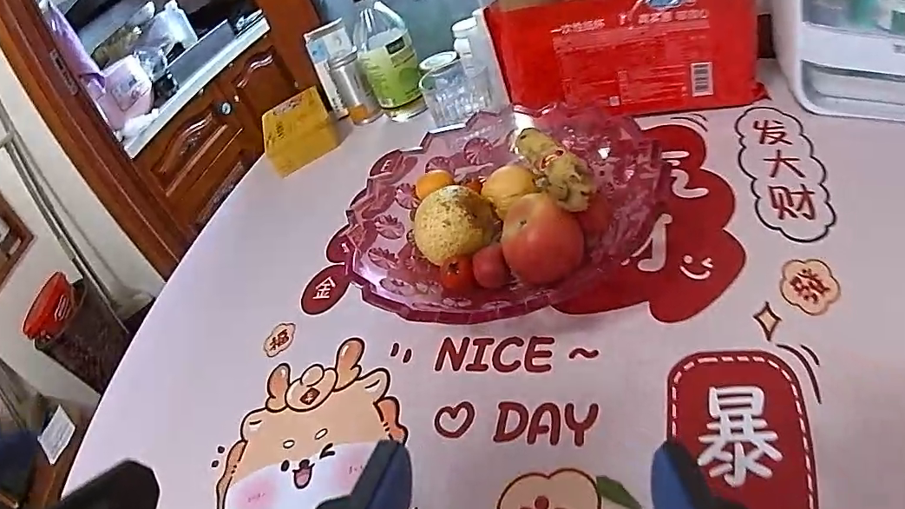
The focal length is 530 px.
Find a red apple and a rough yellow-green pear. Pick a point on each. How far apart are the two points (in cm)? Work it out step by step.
Red apple: pixel (542, 239), depth ≈ 38.1 cm
Rough yellow-green pear: pixel (453, 226), depth ≈ 40.9 cm
Difference in the image plane ≈ 7.1 cm
Depth difference = 40.9 - 38.1 = 2.8 cm
Straight-line distance = √(difference in the image plane² + depth difference²) = √(7.1² + 2.8²) = 7.6 cm
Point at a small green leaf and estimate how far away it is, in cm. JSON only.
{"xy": [618, 491], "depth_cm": 30.5}
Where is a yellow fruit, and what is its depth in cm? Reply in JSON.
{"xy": [509, 189], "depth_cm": 43.9}
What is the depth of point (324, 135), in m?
0.66
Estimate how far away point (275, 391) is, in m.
0.42
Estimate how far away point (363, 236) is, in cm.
42.4
